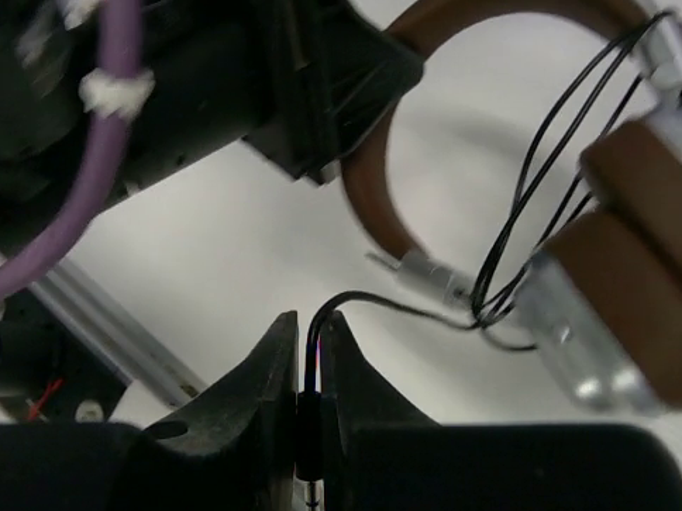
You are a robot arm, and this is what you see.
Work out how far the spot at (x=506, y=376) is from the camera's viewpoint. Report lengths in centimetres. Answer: 32.8 centimetres
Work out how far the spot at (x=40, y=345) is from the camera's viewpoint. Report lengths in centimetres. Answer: 46.7 centimetres
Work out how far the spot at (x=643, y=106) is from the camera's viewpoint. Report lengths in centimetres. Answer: 32.3 centimetres
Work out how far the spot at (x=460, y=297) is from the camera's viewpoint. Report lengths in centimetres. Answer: 24.6 centimetres
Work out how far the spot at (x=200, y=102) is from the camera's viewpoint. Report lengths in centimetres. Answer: 17.9 centimetres
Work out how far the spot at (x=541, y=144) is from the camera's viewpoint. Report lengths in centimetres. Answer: 34.3 centimetres
